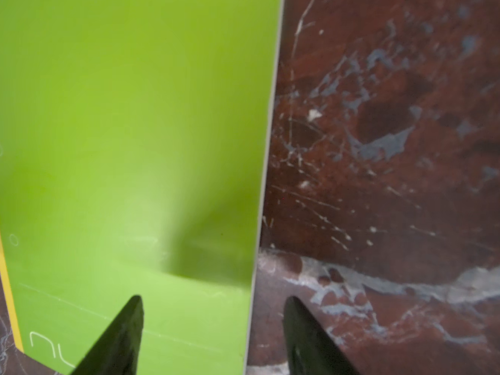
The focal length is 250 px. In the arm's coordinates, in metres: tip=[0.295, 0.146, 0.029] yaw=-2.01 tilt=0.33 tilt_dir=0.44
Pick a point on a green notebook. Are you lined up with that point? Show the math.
Green notebook: pixel (116, 36)
Spot straight below the gripper: (224, 276)
Offset right in the image: about -0.044 m
Offset up in the image: about 0.091 m
Image right, in the arm's axes = (cos(yaw), sin(yaw)) = (cos(-2.01), sin(-2.01)) = (-0.425, -0.905)
Image up, in the arm's axes = (-sin(yaw), cos(yaw)) = (0.905, -0.425)
Move = offset right * image right + offset up * image up = -0.044 * (-0.425, -0.905) + 0.091 * (0.905, -0.425) = (0.101, 0.001) m
New position = tip + move = (0.295, 0.146) + (0.101, 0.001) = (0.396, 0.147) m
Length of the move = sqrt(0.101^2 + 0.001^2) = 0.101 m
Lined up (within 0.02 m)? 0.101 >= 0.02, so no
